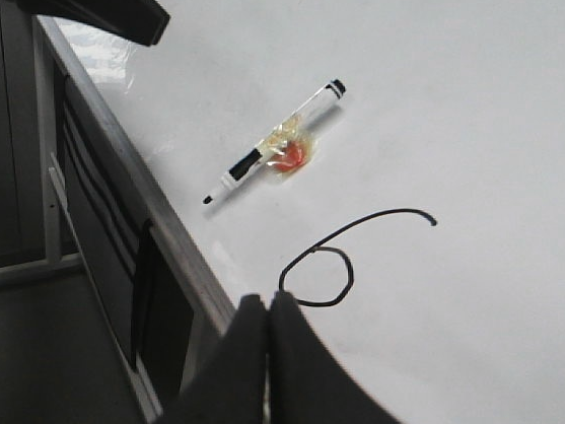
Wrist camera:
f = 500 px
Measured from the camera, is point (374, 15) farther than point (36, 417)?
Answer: no
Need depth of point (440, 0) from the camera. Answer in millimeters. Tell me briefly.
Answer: Depth: 405 millimeters.
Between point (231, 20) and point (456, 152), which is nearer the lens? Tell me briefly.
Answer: Going with point (456, 152).
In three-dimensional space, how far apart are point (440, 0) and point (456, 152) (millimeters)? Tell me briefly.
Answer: Looks like 149 millimeters.
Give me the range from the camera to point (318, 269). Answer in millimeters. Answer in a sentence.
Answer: Its depth is about 338 millimeters.
